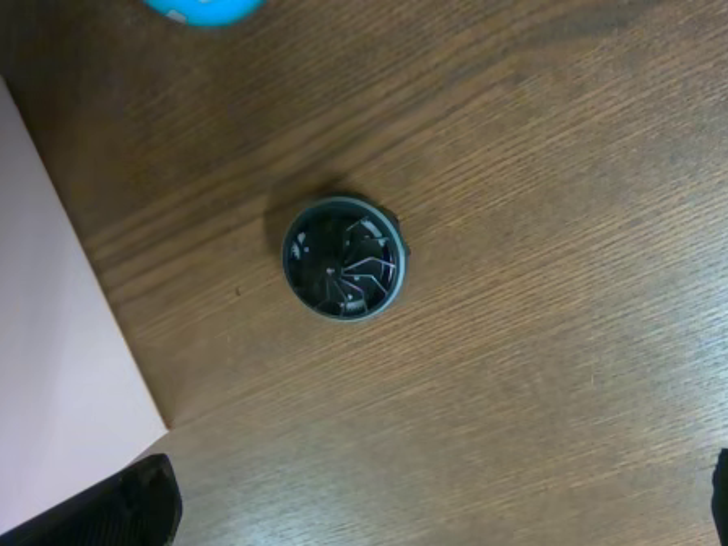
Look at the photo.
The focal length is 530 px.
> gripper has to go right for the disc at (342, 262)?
no
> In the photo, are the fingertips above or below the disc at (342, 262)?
In the photo, the fingertips are below the disc at (342, 262).
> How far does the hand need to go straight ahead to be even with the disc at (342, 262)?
13.1 cm along the approach axis.
